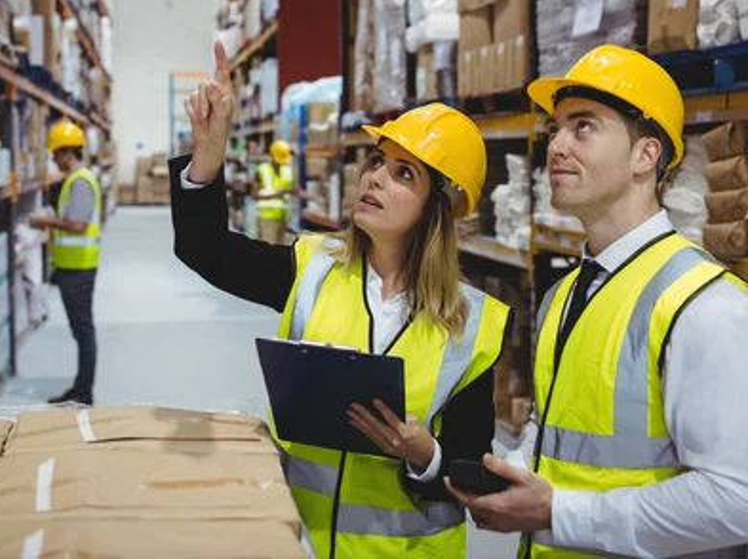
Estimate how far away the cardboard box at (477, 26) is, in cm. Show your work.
Endpoints: (476, 9), (476, 48)
True span ≈ 21.3 cm
Span in pixels = 48 − 9 = 39 px
Focal length ≈ 970 px
Depth = focal length × true span ÷ span in pixels = 970 × 21.3 ÷ 39 = 529.8 cm
